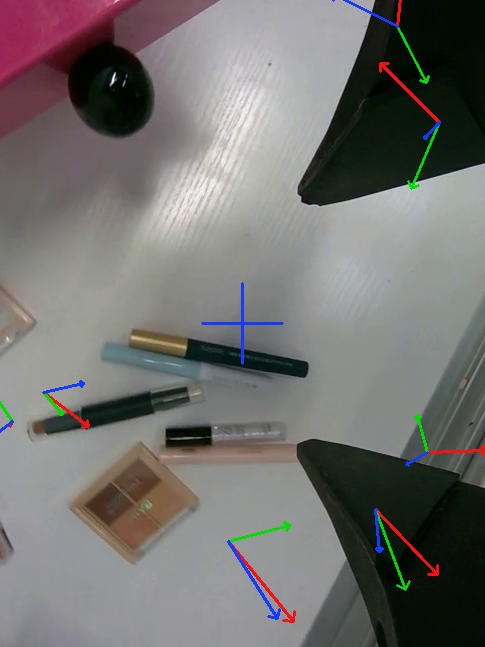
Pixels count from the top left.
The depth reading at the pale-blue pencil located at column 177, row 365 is 28.3cm.
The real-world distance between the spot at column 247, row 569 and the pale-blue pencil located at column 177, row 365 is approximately 18.5cm.
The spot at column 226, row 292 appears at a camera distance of 29.1cm.
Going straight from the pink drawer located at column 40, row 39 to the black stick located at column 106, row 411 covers 21.4cm.
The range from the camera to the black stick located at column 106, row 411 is 27.7cm.
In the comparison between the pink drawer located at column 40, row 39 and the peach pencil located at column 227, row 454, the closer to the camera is the pink drawer.
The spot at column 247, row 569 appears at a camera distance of 32.4cm.
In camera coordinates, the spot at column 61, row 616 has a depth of 30.2cm.
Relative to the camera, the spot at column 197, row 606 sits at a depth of 32.0cm.
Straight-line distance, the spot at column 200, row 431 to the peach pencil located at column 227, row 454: 2.9cm.
